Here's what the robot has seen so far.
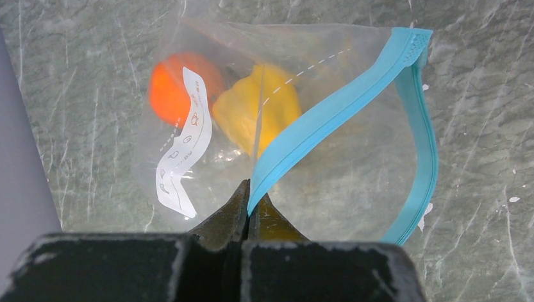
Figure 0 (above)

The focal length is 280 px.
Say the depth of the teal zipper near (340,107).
10.2 cm

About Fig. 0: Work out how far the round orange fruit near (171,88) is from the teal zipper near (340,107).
21.7 cm

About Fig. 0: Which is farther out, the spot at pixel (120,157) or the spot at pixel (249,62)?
the spot at pixel (120,157)

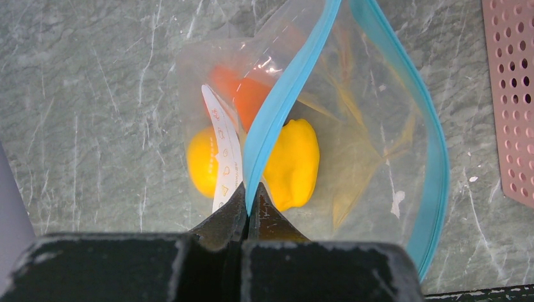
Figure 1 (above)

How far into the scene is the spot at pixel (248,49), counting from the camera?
31.7 cm

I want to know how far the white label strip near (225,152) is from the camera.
26.4 cm

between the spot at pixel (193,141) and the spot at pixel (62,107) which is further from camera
the spot at pixel (62,107)

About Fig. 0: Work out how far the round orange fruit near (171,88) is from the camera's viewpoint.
27.5 cm

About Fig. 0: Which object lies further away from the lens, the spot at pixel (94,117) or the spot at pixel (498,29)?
the spot at pixel (94,117)

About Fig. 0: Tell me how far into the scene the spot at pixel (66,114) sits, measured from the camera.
37.6 cm

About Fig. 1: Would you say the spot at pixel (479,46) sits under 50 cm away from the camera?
yes

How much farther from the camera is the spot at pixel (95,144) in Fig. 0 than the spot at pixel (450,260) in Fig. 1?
5.4 cm

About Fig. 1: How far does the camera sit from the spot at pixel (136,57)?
33.8 cm

